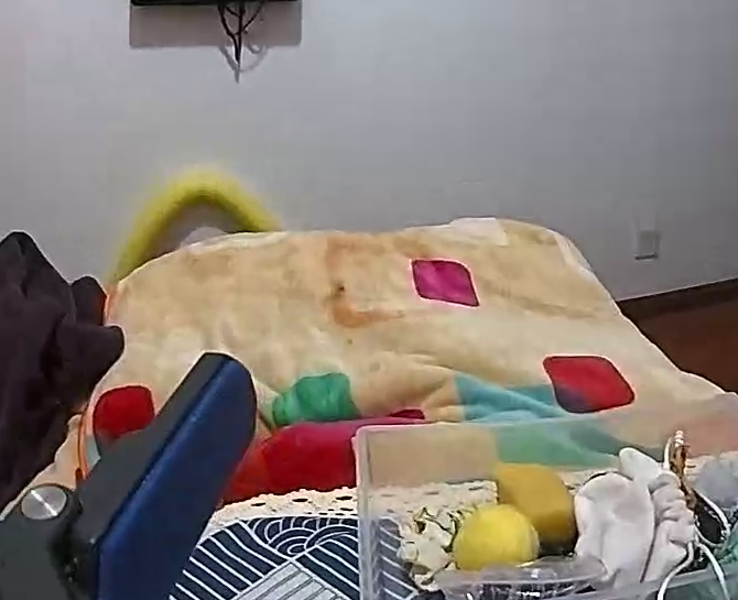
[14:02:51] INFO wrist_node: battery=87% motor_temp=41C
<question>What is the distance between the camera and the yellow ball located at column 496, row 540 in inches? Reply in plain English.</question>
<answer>Relative to the camera, the yellow ball located at column 496, row 540 sits at a depth of 13.3 in.</answer>
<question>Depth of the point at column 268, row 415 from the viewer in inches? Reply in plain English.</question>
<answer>The z-distance from the camera to the point at column 268, row 415 is 28.6 in.</answer>
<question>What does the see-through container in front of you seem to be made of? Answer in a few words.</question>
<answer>Clear plastic</answer>
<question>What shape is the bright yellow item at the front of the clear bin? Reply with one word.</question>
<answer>Round</answer>
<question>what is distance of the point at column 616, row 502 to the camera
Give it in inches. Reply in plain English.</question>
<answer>Measured from the camera, the point at column 616, row 502 is 12.9 in away.</answer>
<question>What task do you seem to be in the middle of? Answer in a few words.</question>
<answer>Possibly picking items from a bin</answer>
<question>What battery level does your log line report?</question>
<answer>The log line reports a battery level of 87%.</answer>
